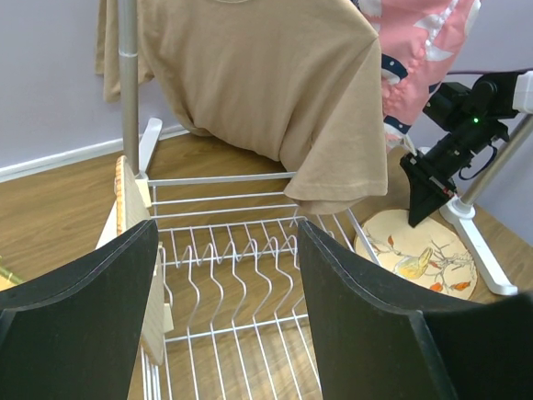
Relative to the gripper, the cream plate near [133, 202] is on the left.
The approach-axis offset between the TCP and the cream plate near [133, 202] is 14 cm.
